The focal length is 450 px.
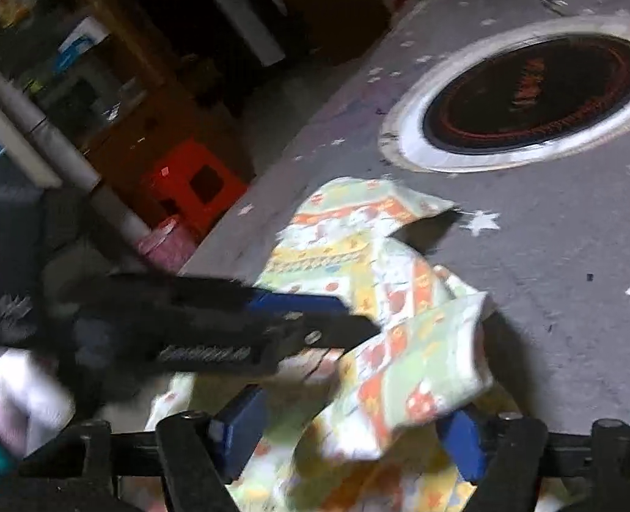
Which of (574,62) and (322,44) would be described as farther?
(322,44)

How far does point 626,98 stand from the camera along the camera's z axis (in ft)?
0.913

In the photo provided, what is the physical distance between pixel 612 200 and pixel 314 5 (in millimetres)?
3865

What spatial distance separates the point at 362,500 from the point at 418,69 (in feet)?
1.728

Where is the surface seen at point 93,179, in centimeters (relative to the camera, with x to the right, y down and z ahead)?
(-103.6, -36.6, 192.3)

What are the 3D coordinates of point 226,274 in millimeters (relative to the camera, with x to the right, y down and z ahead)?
(-86, 17, 435)

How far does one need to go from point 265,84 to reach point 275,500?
509.3 centimetres

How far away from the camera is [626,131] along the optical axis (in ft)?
0.818

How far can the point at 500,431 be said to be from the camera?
0.087 meters

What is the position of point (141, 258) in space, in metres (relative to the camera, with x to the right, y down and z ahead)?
(-0.736, 0.004, 1.829)

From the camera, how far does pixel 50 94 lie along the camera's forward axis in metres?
1.959

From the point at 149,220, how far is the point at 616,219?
2196 millimetres

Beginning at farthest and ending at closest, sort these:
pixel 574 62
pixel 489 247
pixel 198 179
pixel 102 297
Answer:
pixel 198 179
pixel 574 62
pixel 489 247
pixel 102 297

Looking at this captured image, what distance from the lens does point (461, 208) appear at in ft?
0.975

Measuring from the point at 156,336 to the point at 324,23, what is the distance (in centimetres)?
394.1

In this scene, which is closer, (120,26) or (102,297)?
(102,297)

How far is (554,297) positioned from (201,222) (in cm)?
195.0

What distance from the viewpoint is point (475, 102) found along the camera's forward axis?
0.407 meters

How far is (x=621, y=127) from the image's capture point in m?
0.259

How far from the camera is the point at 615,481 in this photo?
56mm

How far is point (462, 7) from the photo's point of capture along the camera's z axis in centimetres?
68.6

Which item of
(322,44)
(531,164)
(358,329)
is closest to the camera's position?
(358,329)

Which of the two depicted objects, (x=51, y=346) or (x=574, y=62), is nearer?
(x=51, y=346)
